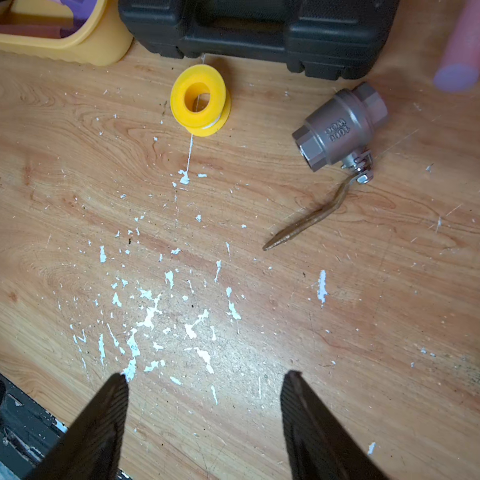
To center the pink handle located at (457, 74) on the tool axis, the gripper moves 17.6 cm right and 9.7 cm up.
To center the yellow tape roll located at (199, 81) on the tool axis, the gripper moves 0.9 cm left and 9.5 cm up.
The remaining forward travel before the fingers are even with the yellow tape roll located at (199, 81) is 23.8 cm.
